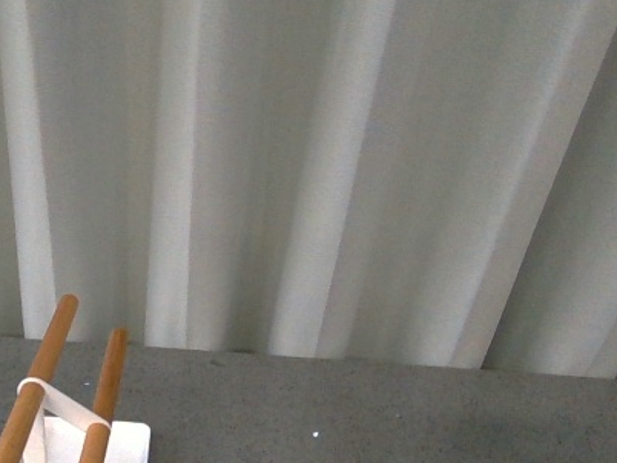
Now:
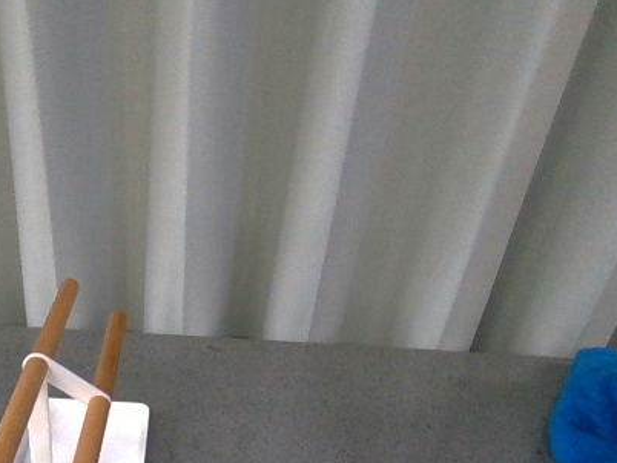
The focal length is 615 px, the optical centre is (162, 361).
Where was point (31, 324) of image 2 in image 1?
[29, 336]
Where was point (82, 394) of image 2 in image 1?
[80, 421]
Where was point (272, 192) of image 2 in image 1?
[280, 203]
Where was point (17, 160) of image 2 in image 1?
[16, 167]
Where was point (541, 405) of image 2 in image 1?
[556, 427]
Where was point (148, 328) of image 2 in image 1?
[149, 341]
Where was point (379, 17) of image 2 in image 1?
[396, 24]
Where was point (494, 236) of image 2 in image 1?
[510, 252]
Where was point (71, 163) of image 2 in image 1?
[71, 171]
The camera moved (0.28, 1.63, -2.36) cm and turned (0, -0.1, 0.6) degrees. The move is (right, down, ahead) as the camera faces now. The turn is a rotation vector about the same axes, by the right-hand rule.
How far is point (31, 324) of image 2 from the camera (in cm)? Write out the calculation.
Same point in image 1: (29, 336)
Lens distortion: small
With the camera's turn undone = (29, 336) rotated by (0, 0.1, -0.6) degrees = (30, 337)
Disparity in y = 337 - 324 = 13 px
Pixels from centre = 337 - 361 = -24 px
Depth = (focal length * move down - pixels from centre * move ahead) / disparity = (615 * 1.63 - (-24) * (-2.36)) / 13 = (1002.45 - 56.64) / 13 = 945.81 / 13 = 72.8 cm
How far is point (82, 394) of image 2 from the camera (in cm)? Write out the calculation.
Same point in image 1: (80, 421)
Lens distortion: small
With the camera's turn undone = (80, 421) rotated by (0, 0.1, -0.6) degrees = (82, 422)
Disparity in y = 422 - 394 = 28 px
Pixels from centre = 422 - 361 = 61 px
Depth = (focal length * move down - pixels from centre * move ahead) / disparity = (615 * 1.63 - 61 * (-2.36)) / 28 = (1002.45 - (-143.96)) / 28 = 1146.41 / 28 = 40.9 cm
